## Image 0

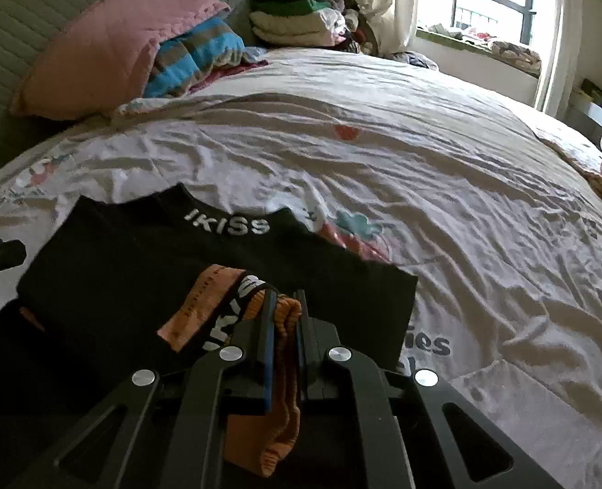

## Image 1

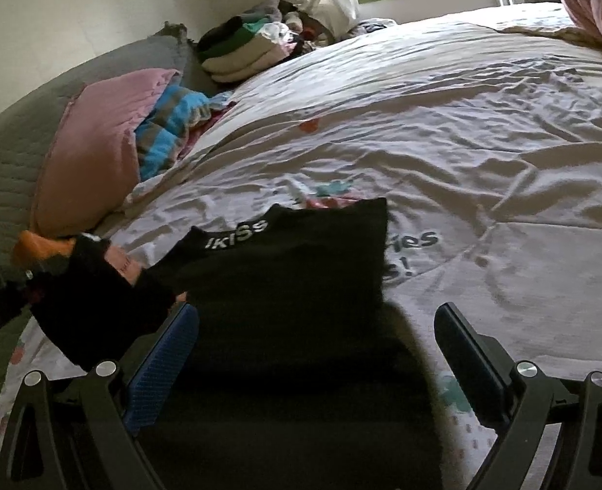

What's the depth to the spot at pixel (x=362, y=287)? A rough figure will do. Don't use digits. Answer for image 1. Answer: twenty-four centimetres
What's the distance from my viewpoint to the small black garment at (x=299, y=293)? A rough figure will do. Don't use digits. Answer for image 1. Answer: twenty-seven centimetres
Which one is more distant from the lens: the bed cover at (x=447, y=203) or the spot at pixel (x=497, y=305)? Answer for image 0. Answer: the bed cover at (x=447, y=203)
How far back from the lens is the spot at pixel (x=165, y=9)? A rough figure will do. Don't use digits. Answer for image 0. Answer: fifty centimetres
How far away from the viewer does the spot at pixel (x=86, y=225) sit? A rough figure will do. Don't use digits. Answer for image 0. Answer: twenty-six centimetres
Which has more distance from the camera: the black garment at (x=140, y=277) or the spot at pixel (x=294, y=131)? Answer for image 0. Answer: the spot at pixel (x=294, y=131)
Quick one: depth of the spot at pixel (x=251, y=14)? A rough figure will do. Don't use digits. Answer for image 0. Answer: one hundred twenty-five centimetres
